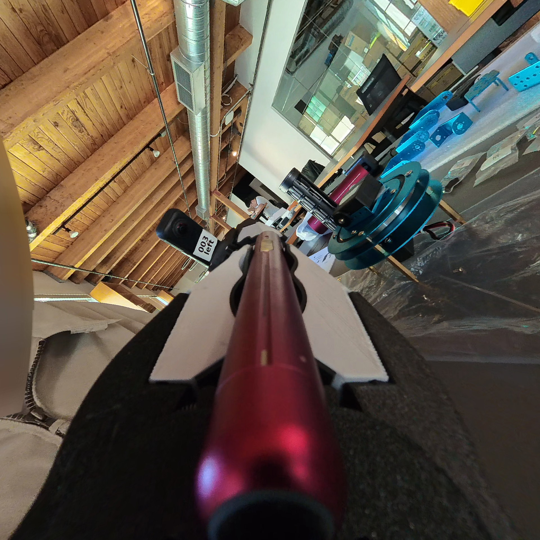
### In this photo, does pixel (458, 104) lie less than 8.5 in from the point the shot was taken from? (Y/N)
N

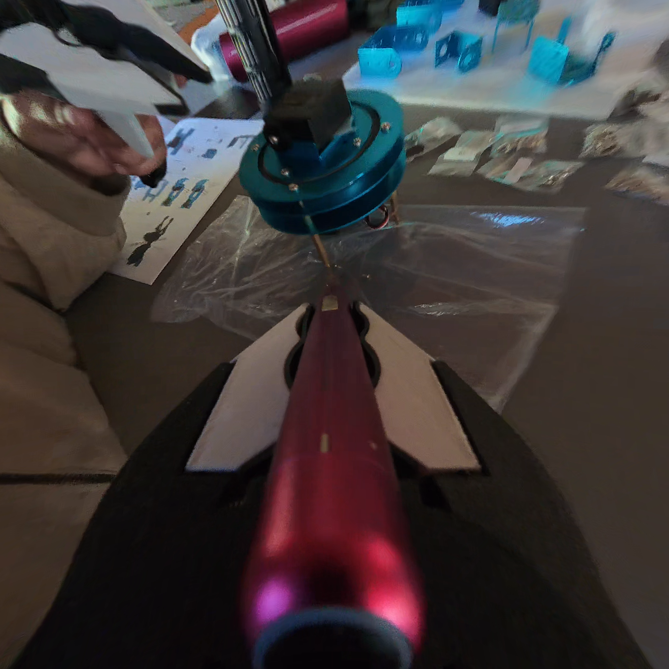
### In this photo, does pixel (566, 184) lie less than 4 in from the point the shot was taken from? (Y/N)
N

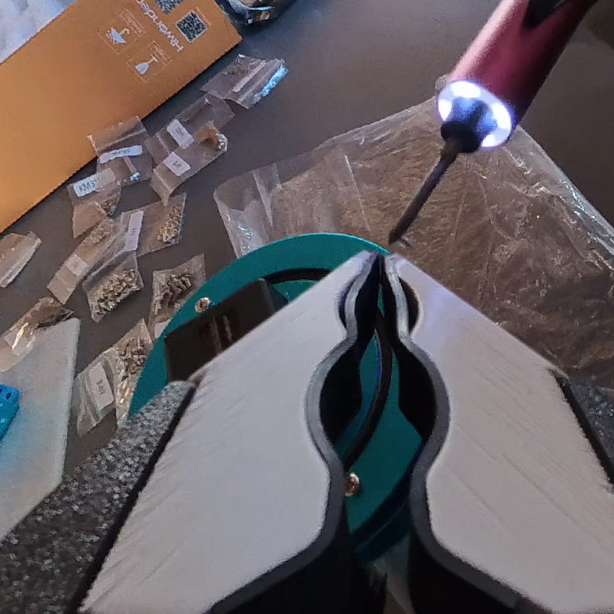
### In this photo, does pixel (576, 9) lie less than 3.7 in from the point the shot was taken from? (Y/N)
N

